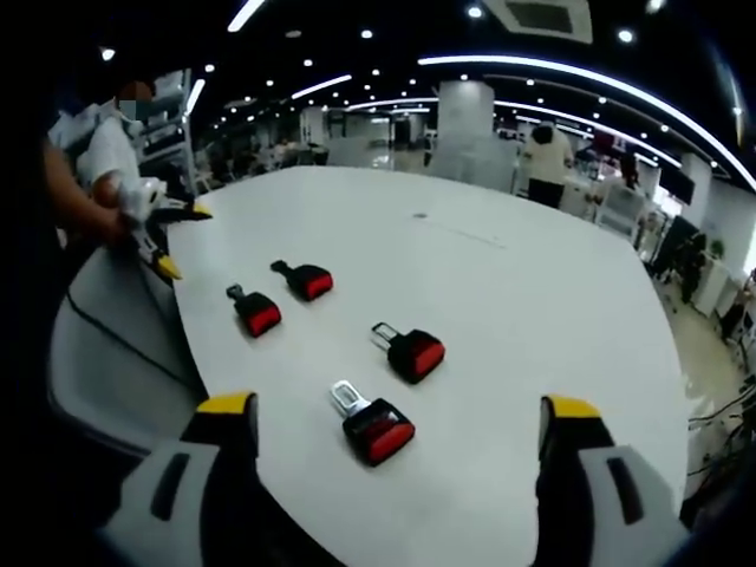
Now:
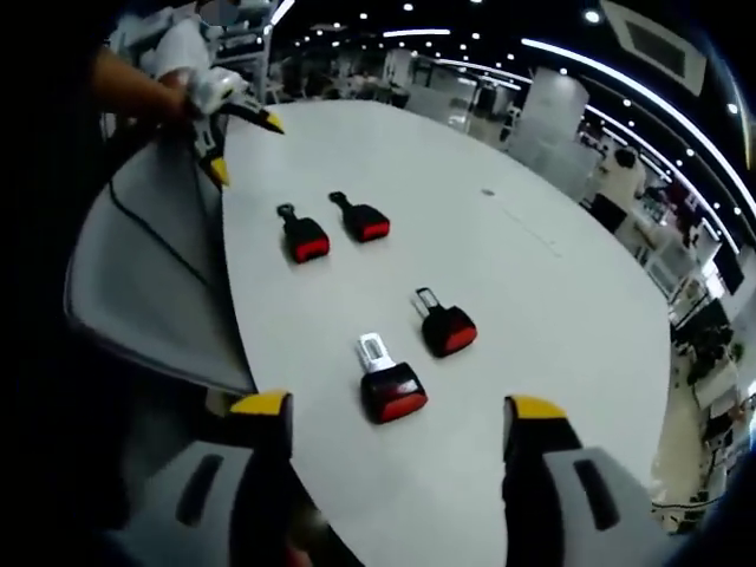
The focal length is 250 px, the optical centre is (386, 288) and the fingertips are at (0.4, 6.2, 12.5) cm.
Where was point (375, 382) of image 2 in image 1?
[356, 425]
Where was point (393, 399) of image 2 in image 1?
[379, 437]
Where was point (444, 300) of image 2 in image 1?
[402, 328]
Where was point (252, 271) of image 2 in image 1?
[215, 354]
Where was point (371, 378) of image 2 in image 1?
[351, 422]
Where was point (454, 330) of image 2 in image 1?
[420, 353]
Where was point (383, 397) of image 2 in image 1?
[368, 437]
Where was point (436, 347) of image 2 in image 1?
[407, 375]
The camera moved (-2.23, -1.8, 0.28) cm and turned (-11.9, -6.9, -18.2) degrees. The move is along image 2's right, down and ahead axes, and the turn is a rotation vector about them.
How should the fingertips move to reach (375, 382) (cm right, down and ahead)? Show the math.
Same point in image 1: (356, 425)
Lens distortion: too large to triangulate
Depth by eye ≈ 20.7 cm
Right of the camera ≈ -1.0 cm
Down from the camera ≈ 8.1 cm
Offset = (right, down, depth) - fingertips = (-1.0, 8.1, 20.7) - (0.4, 6.2, 12.5) = (-1.4, 1.9, 8.2) cm
Between the fingers? no
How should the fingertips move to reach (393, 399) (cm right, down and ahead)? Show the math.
Same point in image 1: (379, 437)
Lens distortion: too large to triangulate
Depth by eye ≈ 19.9 cm
Right of the camera ≈ 0.6 cm
Down from the camera ≈ 9.5 cm
Offset = (right, down, depth) - fingertips = (0.6, 9.5, 19.9) - (0.4, 6.2, 12.5) = (0.2, 3.3, 7.4) cm
Between the fingers? no
